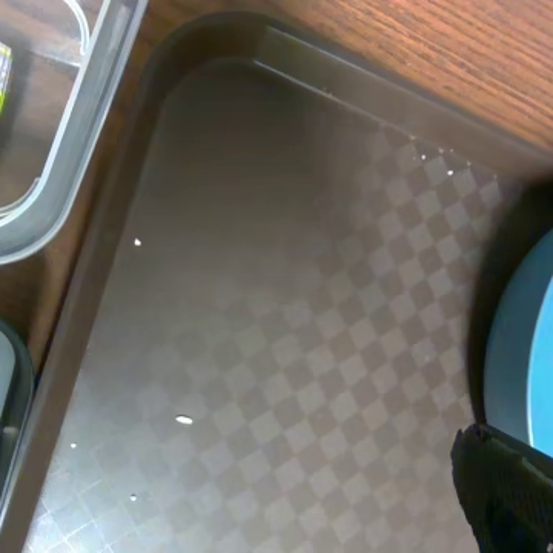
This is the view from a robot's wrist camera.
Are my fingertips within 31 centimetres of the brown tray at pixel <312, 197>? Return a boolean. True
